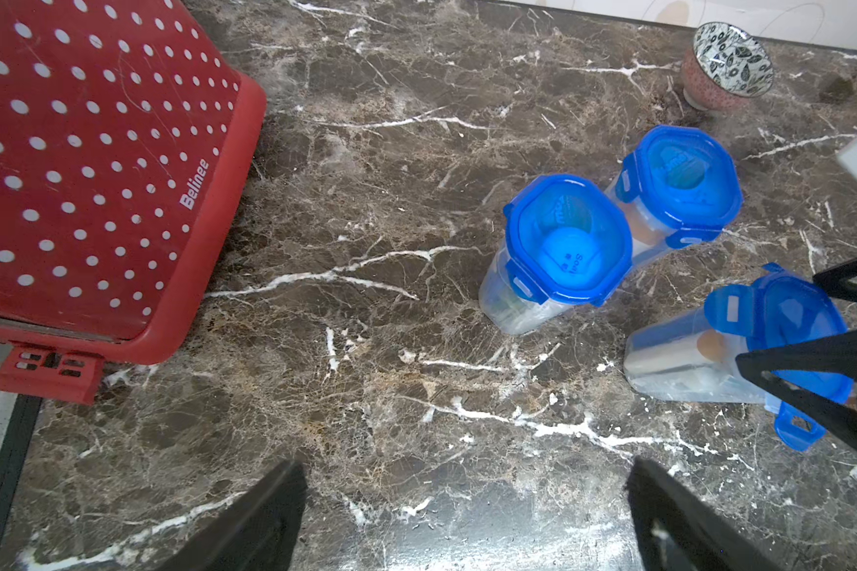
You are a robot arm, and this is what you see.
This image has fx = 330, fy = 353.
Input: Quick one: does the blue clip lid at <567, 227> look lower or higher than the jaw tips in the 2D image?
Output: higher
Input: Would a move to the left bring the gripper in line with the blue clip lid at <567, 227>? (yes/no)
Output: no
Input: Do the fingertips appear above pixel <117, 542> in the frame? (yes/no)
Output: yes
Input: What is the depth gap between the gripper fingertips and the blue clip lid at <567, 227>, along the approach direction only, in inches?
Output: approx. 5.8 inches
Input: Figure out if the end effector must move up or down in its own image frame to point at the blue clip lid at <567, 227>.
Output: up
